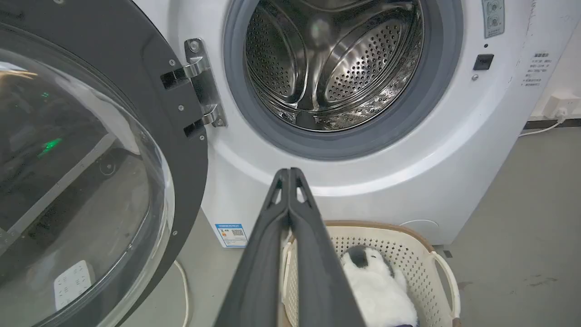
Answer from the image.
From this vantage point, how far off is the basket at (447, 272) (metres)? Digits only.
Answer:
0.400
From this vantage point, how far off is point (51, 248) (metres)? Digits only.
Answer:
0.272
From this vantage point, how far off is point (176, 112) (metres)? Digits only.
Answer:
0.315
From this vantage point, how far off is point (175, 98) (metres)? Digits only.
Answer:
0.309
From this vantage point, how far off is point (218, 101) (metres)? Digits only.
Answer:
0.386
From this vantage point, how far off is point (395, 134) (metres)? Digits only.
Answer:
0.406
